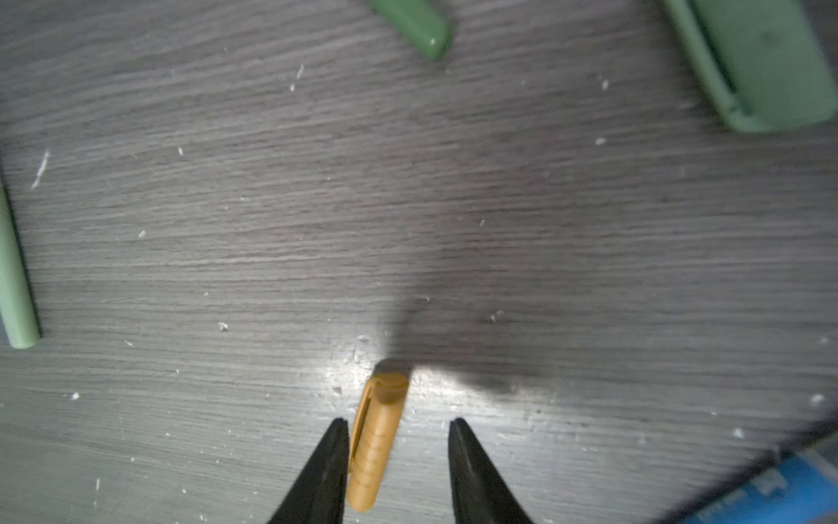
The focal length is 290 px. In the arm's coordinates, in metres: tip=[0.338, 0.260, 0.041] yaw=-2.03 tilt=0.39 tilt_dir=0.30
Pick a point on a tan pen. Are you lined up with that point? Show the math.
Tan pen: at (376, 417)
Where the gripper would land: (410, 397)
Gap right in the image ≈ -0.010 m
Gap up in the image ≈ -0.006 m
Image right, in the arm's axes = (cos(yaw), sin(yaw)) = (cos(-2.03), sin(-2.03)) = (-0.443, -0.896)
Image up, in the arm's axes = (-sin(yaw), cos(yaw)) = (0.896, -0.443)
Move = gap right * image right + gap up * image up = -0.010 * (-0.443, -0.896) + (-0.006) * (0.896, -0.443) = (-0.001, 0.012) m
Target = tip + move = (0.338, 0.260) + (-0.001, 0.012) = (0.337, 0.272) m
Distance to move = sqrt((-0.001)^2 + 0.012^2) = 0.012 m
Lined up (within 0.02 m)? 0.012 < 0.02, so yes
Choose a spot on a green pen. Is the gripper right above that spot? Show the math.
Green pen: at (423, 26)
Where the gripper would land: (410, 397)
Gap right in the image ≈ 0.005 m
Gap up in the image ≈ 0.114 m
Image right, in the arm's axes = (cos(yaw), sin(yaw)) = (cos(-2.03), sin(-2.03)) = (-0.443, -0.896)
Image up, in the arm's axes = (-sin(yaw), cos(yaw)) = (0.896, -0.443)
Move = gap right * image right + gap up * image up = 0.005 * (-0.443, -0.896) + 0.114 * (0.896, -0.443) = (0.100, -0.055) m
Target = tip + move = (0.338, 0.260) + (0.100, -0.055) = (0.438, 0.205) m
Distance to move = sqrt(0.100^2 + (-0.055)^2) = 0.114 m
Lined up (within 0.02 m)? 0.114 >= 0.02, so no
